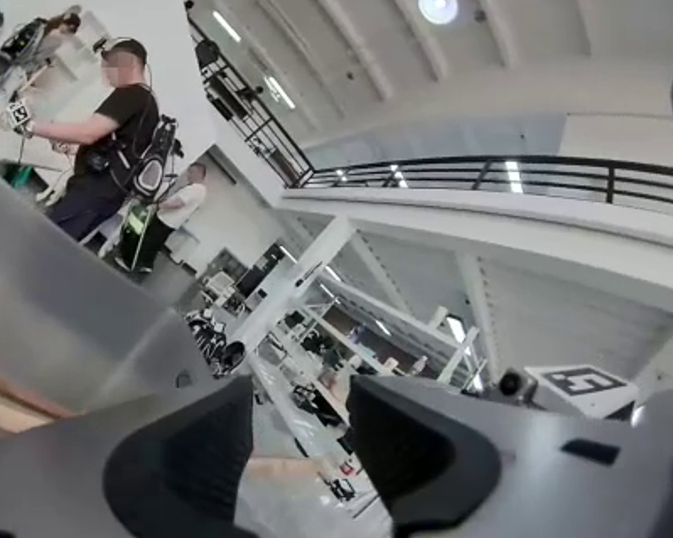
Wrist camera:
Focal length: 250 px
Q: Could you work out the distance between the point at 301,80 and the point at 257,118, in meters? A rough figure will do. Format: JSON
A: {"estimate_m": 2.8}
Q: How far is it from the point at 208,269 over to the point at 424,81, in meters? A rough figure will do. Format: JSON
A: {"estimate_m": 6.4}
Q: Tell me the distance from the camera to the point at 424,81. [meters] A rough figure will do. Format: JSON
A: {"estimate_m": 4.7}
Q: What distance separates the point at 208,269 from the camera, in meters? A rough figure will do. Format: JSON
A: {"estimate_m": 5.5}
Q: Could you check which is nearer to the camera, the point at 395,194 or the point at 409,176? Format: JSON
A: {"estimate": "point at 395,194"}
